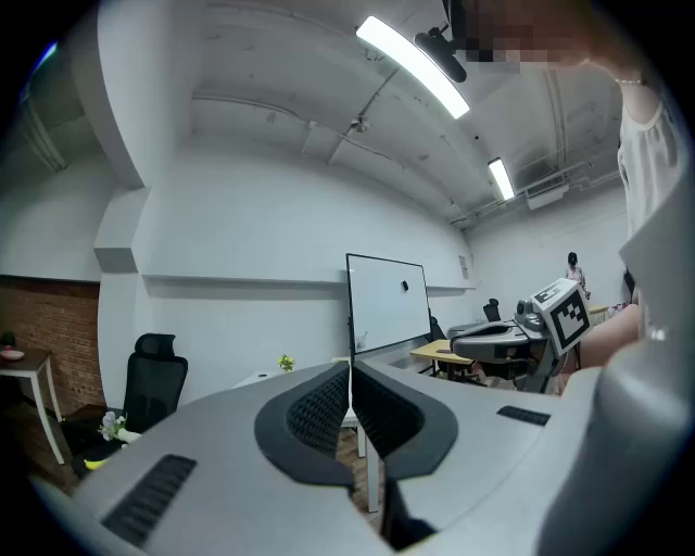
Looking at point 205,207 and the whiteboard @ 388,302, what sits nearer the lens is point 205,207.
Point 354,178 and point 444,254 differ in depth, and the closer of them is point 354,178.
Point 243,345 is at a depth of 1.15m.
From the camera's viewpoint, the farther of point 267,176 and point 450,141 is point 450,141.
